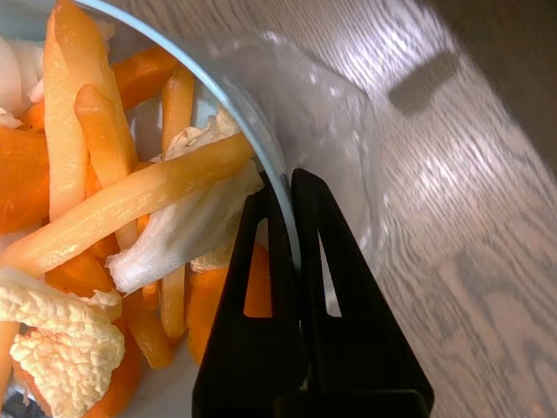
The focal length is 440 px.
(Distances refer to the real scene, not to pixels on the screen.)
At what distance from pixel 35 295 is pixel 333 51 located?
0.437m

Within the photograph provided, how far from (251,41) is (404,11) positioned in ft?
0.547

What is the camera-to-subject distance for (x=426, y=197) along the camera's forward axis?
48.7 centimetres

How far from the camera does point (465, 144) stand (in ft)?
1.554

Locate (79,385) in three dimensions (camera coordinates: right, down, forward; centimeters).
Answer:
(-5.2, 4.6, 11.2)

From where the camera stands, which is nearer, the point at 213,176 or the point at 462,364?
the point at 213,176

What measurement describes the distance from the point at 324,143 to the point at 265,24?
0.149m

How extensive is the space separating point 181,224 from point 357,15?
1.398 ft

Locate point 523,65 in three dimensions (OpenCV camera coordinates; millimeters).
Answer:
(252, -148, 456)

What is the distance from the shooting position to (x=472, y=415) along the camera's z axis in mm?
516

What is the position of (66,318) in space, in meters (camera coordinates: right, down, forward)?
(-0.053, 0.027, 0.106)

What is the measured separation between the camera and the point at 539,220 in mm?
475

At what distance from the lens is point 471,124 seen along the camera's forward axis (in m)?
0.470

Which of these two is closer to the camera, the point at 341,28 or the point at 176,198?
the point at 176,198

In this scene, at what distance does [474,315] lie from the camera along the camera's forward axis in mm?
499

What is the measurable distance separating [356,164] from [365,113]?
0.056 m

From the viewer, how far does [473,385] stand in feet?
1.676

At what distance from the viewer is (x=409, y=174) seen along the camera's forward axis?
1.591 ft

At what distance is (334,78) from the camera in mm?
478

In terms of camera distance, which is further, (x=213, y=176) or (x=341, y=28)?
(x=341, y=28)

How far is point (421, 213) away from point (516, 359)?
19.5 centimetres
